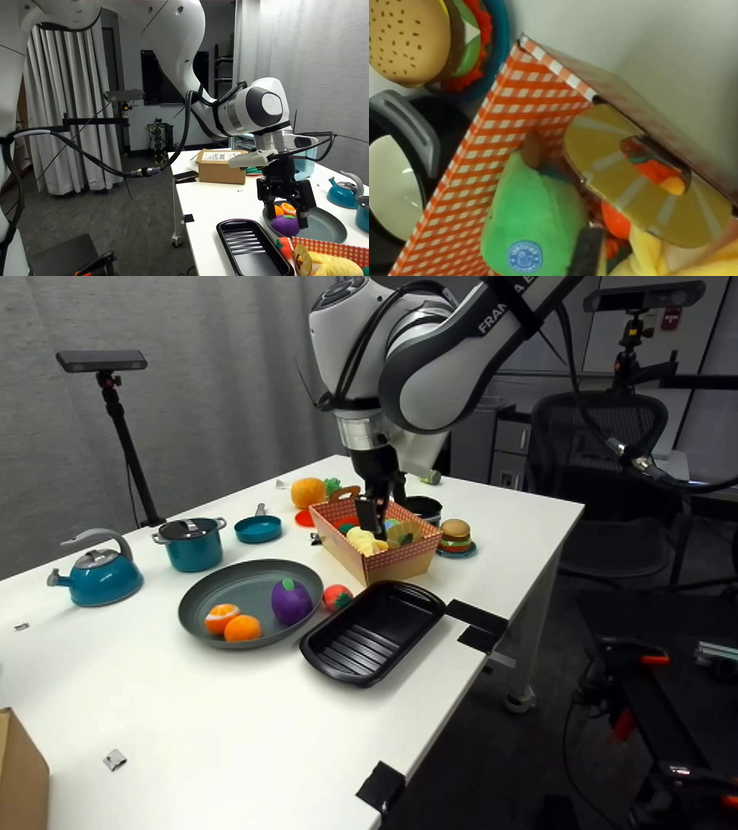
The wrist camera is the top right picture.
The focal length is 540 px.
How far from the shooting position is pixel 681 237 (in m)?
0.20

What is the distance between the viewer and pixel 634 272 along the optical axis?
0.28 m

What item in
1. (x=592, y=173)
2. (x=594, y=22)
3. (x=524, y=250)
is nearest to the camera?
(x=592, y=173)

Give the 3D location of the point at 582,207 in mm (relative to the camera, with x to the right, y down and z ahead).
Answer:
(17, 41, 311)

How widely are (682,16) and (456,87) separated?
0.16 meters

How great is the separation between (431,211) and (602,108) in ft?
0.41

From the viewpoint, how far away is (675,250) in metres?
0.27

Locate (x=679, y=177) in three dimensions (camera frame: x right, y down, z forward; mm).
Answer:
(55, 17, 229)

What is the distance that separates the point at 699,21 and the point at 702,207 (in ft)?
0.46

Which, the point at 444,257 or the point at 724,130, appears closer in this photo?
the point at 724,130

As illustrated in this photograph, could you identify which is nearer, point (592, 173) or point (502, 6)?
point (592, 173)

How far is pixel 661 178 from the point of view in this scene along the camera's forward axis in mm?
226

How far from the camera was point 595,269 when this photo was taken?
0.426ft

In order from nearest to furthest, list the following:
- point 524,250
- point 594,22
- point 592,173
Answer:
point 592,173 < point 524,250 < point 594,22

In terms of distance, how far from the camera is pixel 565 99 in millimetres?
317

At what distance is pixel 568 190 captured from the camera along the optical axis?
30.0 cm

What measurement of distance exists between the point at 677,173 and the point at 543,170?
3.57 inches

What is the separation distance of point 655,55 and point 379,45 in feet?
0.55

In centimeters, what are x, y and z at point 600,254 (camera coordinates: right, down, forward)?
(1.2, 3.0, 13.7)

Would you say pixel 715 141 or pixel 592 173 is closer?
pixel 592 173

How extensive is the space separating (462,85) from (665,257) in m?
0.19

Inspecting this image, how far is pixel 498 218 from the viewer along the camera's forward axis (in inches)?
12.18

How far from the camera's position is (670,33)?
32.4 cm
